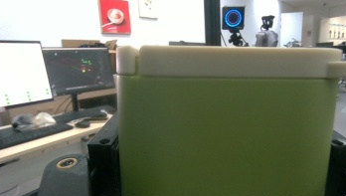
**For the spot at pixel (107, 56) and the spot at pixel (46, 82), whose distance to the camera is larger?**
spot at pixel (107, 56)

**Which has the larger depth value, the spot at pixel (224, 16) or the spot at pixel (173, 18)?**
spot at pixel (173, 18)

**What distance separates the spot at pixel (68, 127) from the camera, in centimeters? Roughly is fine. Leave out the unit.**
128

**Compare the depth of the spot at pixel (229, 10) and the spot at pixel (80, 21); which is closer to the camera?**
spot at pixel (229, 10)

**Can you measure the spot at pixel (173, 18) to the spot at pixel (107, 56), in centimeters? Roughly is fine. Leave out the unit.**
251

